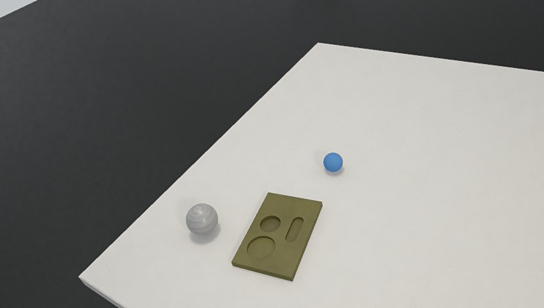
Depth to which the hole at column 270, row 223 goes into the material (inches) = 0.3 inches
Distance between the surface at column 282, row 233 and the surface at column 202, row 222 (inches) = 5.4 inches
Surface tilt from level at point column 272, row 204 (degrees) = 0 degrees
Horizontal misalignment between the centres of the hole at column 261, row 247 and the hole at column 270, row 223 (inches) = 2.0 inches
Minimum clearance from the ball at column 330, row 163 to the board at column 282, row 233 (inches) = 3.1 inches
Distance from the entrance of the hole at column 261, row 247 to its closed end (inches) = 0.2 inches
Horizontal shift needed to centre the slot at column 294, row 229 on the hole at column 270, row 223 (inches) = 1.8 inches
